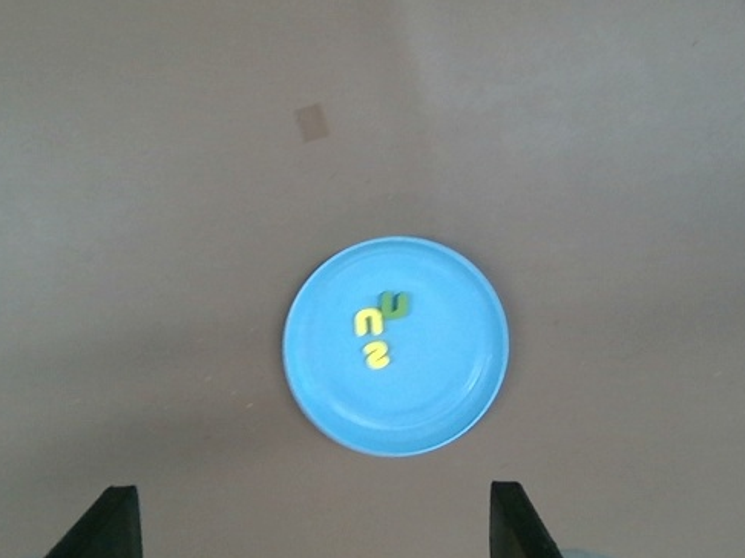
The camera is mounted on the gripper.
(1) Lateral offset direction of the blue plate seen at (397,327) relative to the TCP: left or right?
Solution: right
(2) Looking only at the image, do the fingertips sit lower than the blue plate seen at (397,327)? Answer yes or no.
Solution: yes
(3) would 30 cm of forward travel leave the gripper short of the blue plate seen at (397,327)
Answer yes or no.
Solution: yes
